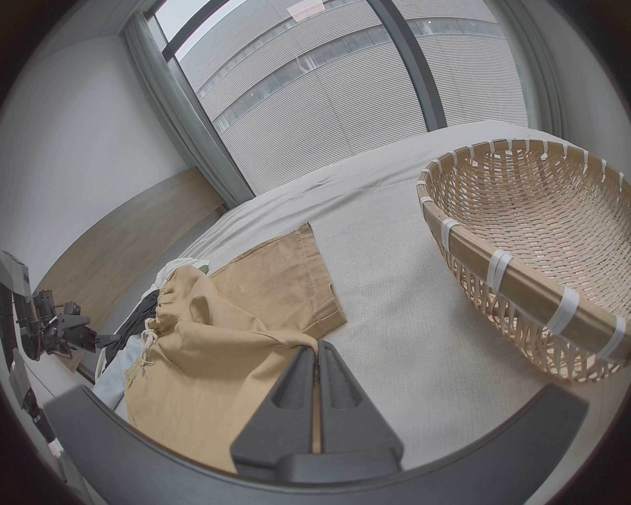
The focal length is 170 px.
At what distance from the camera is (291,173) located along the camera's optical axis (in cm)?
115.5

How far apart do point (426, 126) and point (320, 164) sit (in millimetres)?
732

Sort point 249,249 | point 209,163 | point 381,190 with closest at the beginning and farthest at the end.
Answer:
1. point 381,190
2. point 249,249
3. point 209,163

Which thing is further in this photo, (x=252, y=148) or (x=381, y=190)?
(x=252, y=148)

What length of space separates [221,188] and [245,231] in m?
0.94

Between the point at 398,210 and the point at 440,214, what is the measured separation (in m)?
0.18

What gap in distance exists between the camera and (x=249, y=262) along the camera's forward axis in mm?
335

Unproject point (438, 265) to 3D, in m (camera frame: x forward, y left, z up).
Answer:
(0.140, -0.118, -0.012)

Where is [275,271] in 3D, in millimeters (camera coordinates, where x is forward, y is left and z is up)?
(263, 62, -28)

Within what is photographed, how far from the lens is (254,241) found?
42.3cm

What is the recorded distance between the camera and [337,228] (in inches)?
11.25

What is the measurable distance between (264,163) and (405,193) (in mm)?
1167

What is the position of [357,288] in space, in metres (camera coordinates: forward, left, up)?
(0.170, -0.043, -0.036)

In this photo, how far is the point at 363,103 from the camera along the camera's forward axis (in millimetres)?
794

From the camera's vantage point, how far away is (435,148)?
42.1 cm

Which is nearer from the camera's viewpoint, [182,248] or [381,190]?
[381,190]

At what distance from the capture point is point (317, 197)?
46.9 cm

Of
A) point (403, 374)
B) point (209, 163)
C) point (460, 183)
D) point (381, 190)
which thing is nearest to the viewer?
point (403, 374)

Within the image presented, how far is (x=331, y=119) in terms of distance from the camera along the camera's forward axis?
2.918 ft

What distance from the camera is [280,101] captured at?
86.6 centimetres

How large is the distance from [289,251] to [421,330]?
0.23 meters

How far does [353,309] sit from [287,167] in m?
1.21

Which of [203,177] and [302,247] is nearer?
[302,247]
